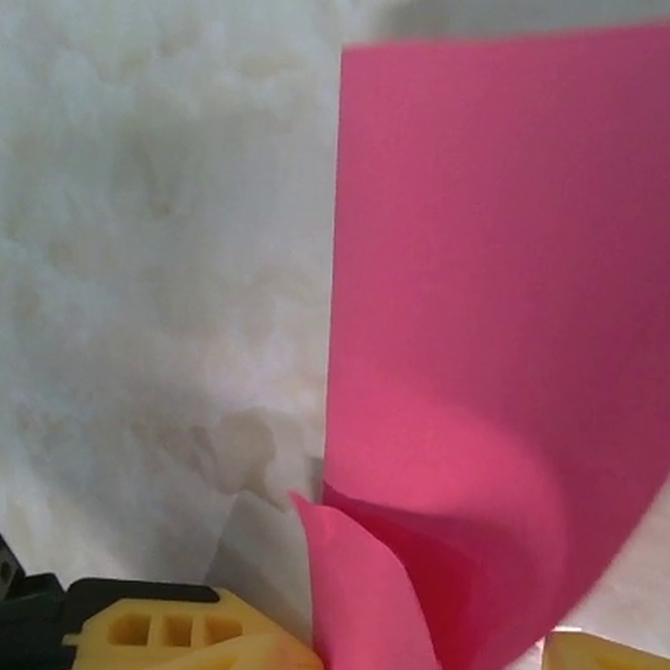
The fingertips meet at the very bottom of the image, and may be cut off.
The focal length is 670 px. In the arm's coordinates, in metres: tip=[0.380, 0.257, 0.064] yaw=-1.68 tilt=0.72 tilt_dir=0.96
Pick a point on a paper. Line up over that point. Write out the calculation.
Paper: pixel (566, 211)
Where the gripper would land: (564, 566)
Gap right in the image ~ 0.002 m
Gap up in the image ~ 0.067 m
Image right, in the arm's axes = (cos(yaw), sin(yaw)) = (cos(-1.68), sin(-1.68)) = (-0.109, -0.994)
Image up, in the arm's axes = (-sin(yaw), cos(yaw)) = (0.994, -0.109)
Move = gap right * image right + gap up * image up = 0.002 * (-0.109, -0.994) + 0.067 * (0.994, -0.109) = (0.066, -0.009) m
New position = tip + move = (0.380, 0.257) + (0.066, -0.009) = (0.446, 0.248) m
Length of the move = sqrt(0.066**2 + (-0.009)**2) = 0.067 m
Lined up before the move (within 0.02 m)? 0.067 >= 0.02, so no
